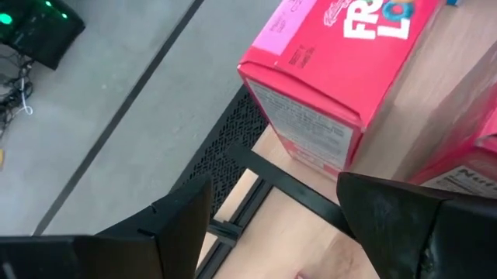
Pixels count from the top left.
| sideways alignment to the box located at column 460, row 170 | 5 cm to the right. |
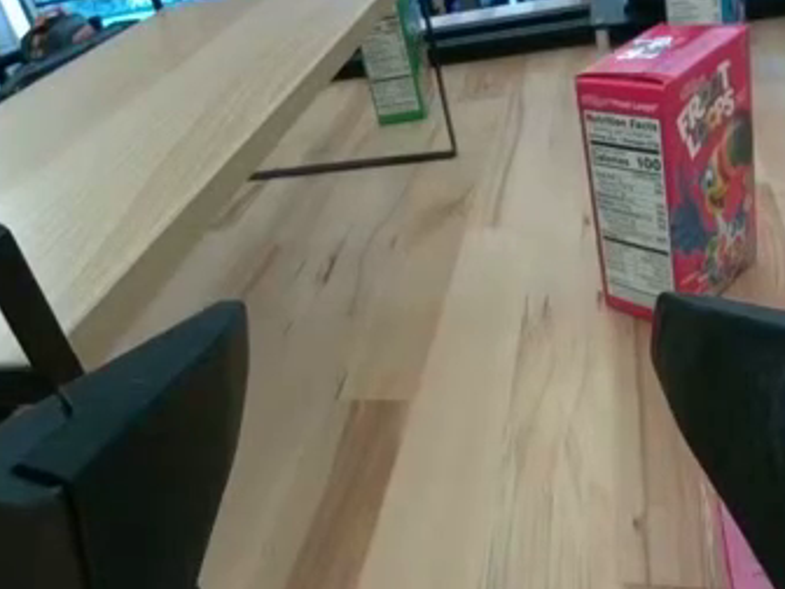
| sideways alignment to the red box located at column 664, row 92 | 10 cm to the right. |
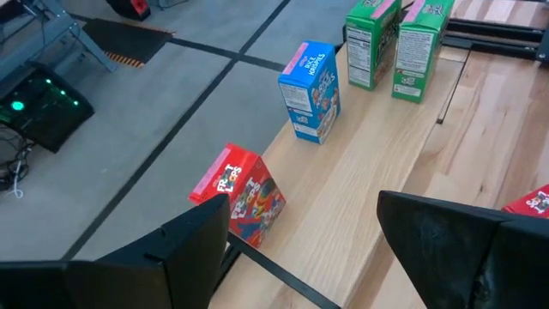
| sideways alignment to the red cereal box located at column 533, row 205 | 29 cm to the right. |
